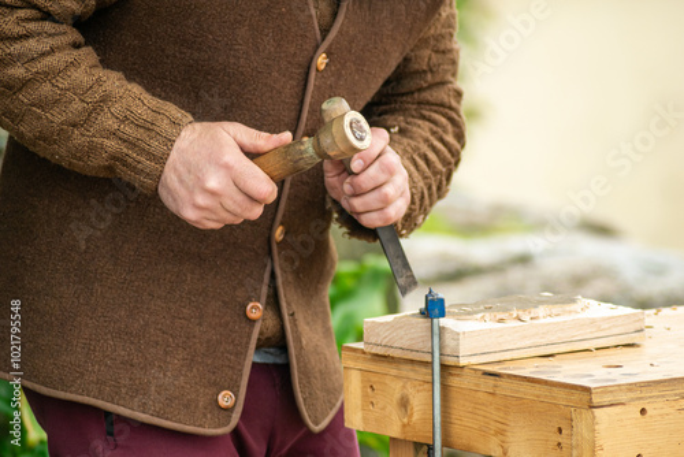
What's the camera depth reading for the chisel metal blade @ (397,259)? No need to be exact. Reply in plain English.
Answer: From the lens, the chisel metal blade @ (397,259) is about 1.4 m away.
How far is the wooden plank @ (506,329) from where the picture was taken? No need to be exact. Reply in plain English.
Answer: The wooden plank @ (506,329) has a depth from the camera of 1.3 m.
How far away from the viewer does the chisel @ (338,147) sit? No need to be exact. Reply in plain English.
Answer: The range from the camera to the chisel @ (338,147) is 1.2 m.
What's the distance from my viewpoint to the spot at (272,78)? No need to be exact. Reply in plain English.
Answer: Looking through the camera, the spot at (272,78) is about 1.5 m away.
Determine whether the spot at (166,379) is located at a distance greater than 2 m from the camera. True or false?
Answer: False.
What distance separates the spot at (171,123) from the camera? No need to be exact. Reply in plain English.
Answer: The spot at (171,123) lies at roughly 1.3 m from the camera.
If you stretched a string from the spot at (171,123) straight to the chisel metal blade @ (397,259), how long would it be? No need to be exact. Reply in plain English.
Answer: As the crow flies, the spot at (171,123) to the chisel metal blade @ (397,259) is 0.3 m.
